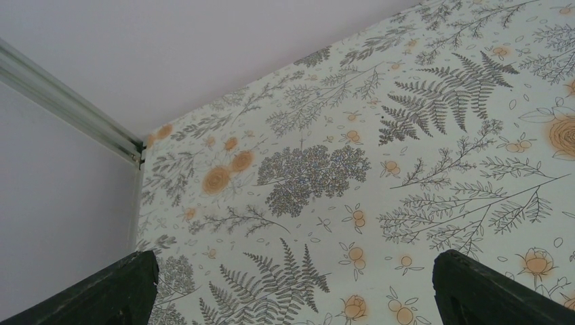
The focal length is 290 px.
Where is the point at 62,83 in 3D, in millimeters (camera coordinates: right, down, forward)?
(-315, -109, 403)

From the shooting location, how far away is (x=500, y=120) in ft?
0.908

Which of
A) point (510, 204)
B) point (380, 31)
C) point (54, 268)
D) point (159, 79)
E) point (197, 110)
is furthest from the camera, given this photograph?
point (197, 110)

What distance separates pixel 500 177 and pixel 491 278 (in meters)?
0.228

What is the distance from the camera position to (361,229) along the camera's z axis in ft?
0.898

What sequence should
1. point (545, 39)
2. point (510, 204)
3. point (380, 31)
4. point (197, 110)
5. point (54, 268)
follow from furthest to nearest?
point (197, 110) → point (380, 31) → point (54, 268) → point (545, 39) → point (510, 204)

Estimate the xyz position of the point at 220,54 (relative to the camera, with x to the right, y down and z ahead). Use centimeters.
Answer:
(-9.9, -15.4, 42.0)

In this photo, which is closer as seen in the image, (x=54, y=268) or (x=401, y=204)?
(x=401, y=204)

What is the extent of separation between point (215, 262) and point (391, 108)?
25.7 cm

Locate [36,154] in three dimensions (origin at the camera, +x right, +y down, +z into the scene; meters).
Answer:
(-0.306, -0.009, 0.352)

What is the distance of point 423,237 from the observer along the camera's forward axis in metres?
0.251

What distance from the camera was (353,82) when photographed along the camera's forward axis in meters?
0.372

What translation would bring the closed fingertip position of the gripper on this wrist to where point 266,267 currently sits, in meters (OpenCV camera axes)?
(-0.024, 0.070, 0.195)

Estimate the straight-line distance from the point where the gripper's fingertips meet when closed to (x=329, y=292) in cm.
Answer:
18.3

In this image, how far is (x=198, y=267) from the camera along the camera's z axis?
319mm

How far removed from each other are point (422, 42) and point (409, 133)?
0.138 metres

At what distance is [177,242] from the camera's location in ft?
1.135

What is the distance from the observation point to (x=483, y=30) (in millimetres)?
337

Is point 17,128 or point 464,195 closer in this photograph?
point 464,195

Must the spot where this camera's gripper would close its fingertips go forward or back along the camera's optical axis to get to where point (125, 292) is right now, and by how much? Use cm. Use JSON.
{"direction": "back", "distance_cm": 1.7}

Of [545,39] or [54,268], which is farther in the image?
[54,268]

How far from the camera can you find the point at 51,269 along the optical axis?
319 millimetres

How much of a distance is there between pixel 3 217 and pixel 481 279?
407mm

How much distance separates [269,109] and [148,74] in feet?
0.609

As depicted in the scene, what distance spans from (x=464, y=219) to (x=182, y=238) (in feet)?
0.971

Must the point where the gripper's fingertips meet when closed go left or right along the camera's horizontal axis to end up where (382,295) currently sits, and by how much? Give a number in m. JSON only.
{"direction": "right", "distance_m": 0.076}

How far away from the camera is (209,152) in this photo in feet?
1.331
